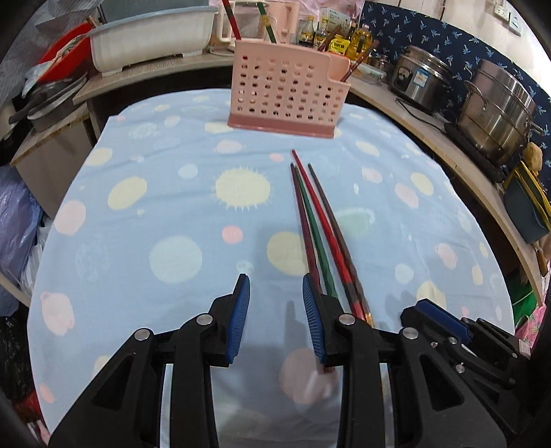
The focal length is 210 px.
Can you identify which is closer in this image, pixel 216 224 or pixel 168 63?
pixel 216 224

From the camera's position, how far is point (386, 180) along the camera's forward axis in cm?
29.3

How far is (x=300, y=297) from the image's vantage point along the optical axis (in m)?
0.166

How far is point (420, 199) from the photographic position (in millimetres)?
284

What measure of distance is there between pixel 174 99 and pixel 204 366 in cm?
49.0

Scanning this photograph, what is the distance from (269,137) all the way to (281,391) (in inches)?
12.40

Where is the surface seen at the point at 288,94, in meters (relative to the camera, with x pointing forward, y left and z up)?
(0.276, -0.019, 0.192)

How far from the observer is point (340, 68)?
28.0cm

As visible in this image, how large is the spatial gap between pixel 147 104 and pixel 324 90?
14.61 inches

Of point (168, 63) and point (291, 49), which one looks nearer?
point (291, 49)

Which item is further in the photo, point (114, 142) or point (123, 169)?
point (114, 142)

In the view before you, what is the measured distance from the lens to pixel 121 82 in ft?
1.096

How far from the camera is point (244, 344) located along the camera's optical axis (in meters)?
0.136

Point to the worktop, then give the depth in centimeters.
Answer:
(143, 192), 20.5 centimeters

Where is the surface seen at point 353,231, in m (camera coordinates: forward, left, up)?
(0.219, -0.084, -0.008)

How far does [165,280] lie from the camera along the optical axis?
154 millimetres

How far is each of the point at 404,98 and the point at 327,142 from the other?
65.7cm

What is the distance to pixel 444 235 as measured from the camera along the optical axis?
0.804 ft

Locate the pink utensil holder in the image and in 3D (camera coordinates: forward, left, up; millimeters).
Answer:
[287,91], at (273, -18, 195)
